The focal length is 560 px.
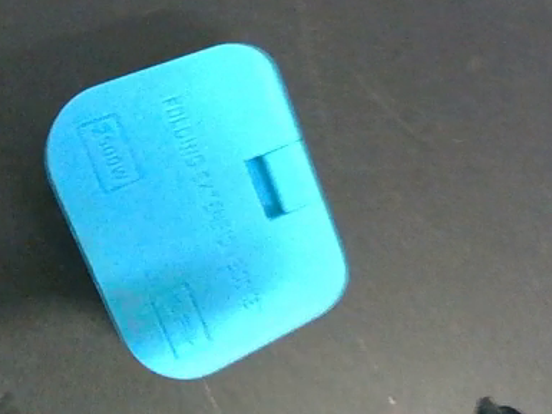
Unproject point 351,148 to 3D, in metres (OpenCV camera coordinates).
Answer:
(0.020, -0.015, 0.153)

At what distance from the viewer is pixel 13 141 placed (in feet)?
0.39

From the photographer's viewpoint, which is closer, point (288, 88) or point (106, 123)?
point (106, 123)

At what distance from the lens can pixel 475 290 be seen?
0.556ft

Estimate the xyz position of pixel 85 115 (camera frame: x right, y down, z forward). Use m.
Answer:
(-0.037, -0.018, 0.109)

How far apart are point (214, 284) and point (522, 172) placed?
109 millimetres

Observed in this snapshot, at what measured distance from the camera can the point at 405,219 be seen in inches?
6.28

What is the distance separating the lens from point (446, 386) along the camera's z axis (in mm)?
165

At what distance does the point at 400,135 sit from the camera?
15.9 cm

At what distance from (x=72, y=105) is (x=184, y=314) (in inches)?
1.86

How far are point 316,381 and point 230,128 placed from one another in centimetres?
7.2

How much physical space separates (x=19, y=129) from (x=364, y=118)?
8.7 centimetres

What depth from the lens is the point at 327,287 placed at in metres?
0.13

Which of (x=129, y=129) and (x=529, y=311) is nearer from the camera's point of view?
(x=129, y=129)

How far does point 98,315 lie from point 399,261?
0.270 feet

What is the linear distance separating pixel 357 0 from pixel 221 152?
0.208 feet

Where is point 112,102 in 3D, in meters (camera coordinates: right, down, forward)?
(-0.032, -0.021, 0.111)

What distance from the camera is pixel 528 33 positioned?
0.584 ft

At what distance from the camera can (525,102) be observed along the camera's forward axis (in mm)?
177

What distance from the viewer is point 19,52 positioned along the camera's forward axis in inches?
4.73

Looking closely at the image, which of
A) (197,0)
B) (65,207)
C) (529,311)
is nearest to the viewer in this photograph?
(65,207)

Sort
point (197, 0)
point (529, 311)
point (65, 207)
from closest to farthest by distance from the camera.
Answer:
1. point (65, 207)
2. point (197, 0)
3. point (529, 311)
